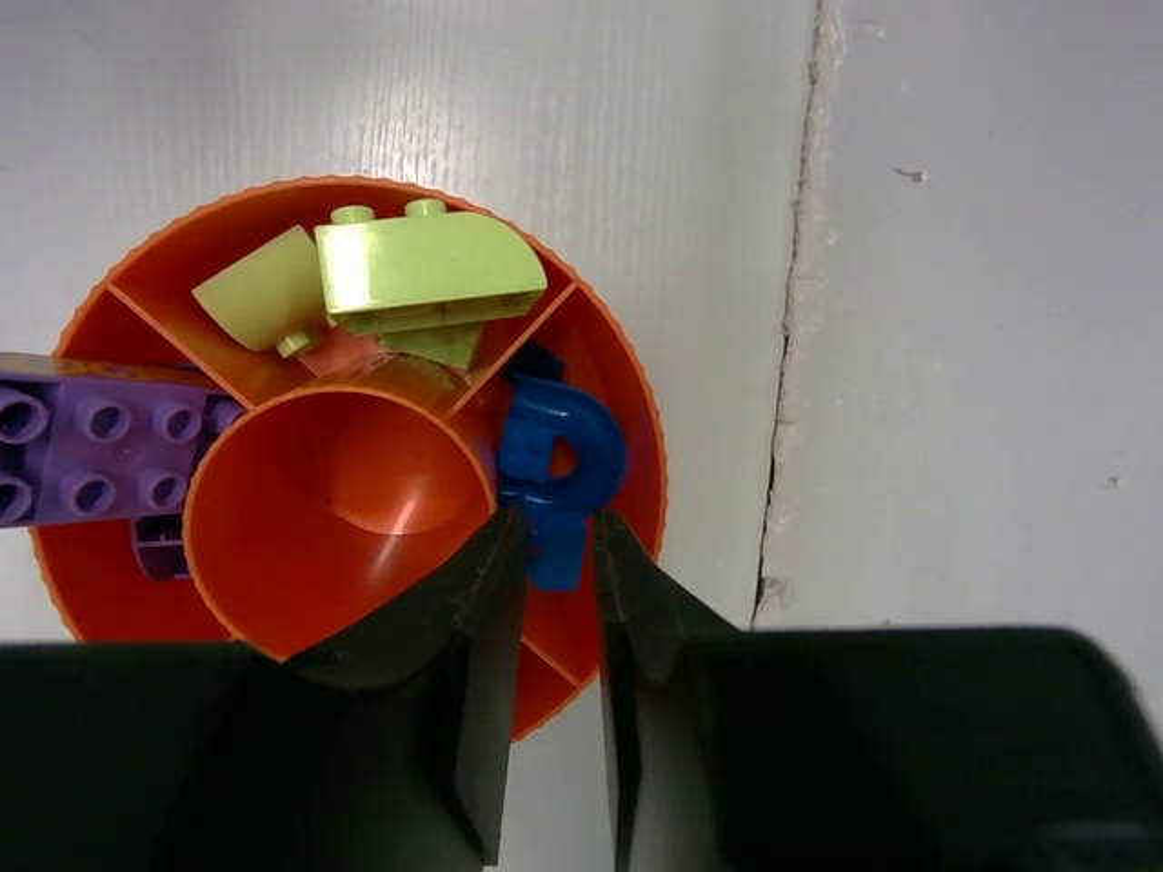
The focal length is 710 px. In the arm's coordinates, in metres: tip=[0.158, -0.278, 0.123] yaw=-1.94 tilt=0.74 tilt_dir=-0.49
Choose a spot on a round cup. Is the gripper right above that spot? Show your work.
Round cup: pixel (349, 485)
Spot straight below the gripper: (541, 468)
Gap right in the image ≈ -0.061 m
Gap up in the image ≈ -0.008 m
Image right, in the arm's axes = (cos(yaw), sin(yaw)) = (cos(-1.94), sin(-1.94)) = (-0.361, -0.933)
Image up, in the arm's axes = (-sin(yaw), cos(yaw)) = (0.933, -0.361)
Move = gap right · image right + gap up · image up = -0.061 · (-0.361, -0.933) + (-0.008) · (0.933, -0.361) = (0.015, 0.060) m
Target = tip + move = (0.158, -0.278) + (0.015, 0.060) = (0.173, -0.218) m
Length of the move = √(0.015² + 0.060²) = 0.062 m
Lined up (within 0.02 m)? 0.062 ≥ 0.02, so no
